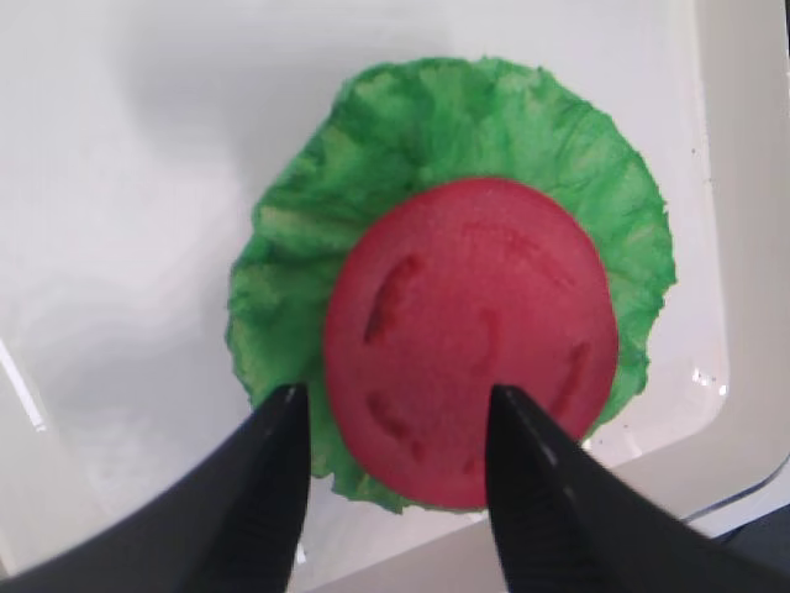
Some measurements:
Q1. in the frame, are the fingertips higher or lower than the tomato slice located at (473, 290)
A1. lower

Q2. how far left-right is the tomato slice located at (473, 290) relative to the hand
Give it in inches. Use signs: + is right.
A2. 0.7

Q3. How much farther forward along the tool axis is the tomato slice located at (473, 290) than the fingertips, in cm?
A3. 3.1

